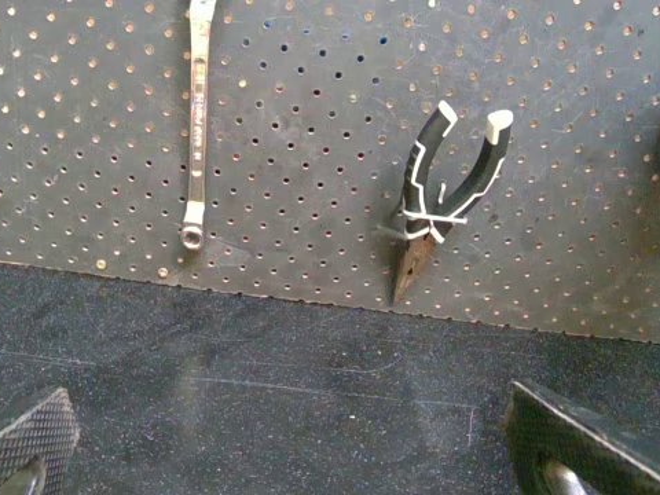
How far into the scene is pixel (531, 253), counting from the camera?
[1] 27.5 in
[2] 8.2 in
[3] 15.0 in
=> 3
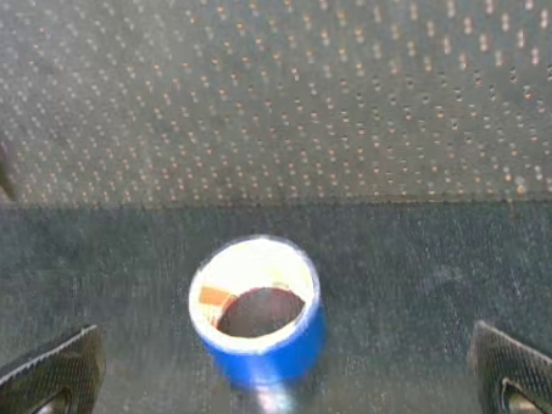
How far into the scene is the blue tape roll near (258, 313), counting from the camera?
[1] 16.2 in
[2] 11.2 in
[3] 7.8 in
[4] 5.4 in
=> 2
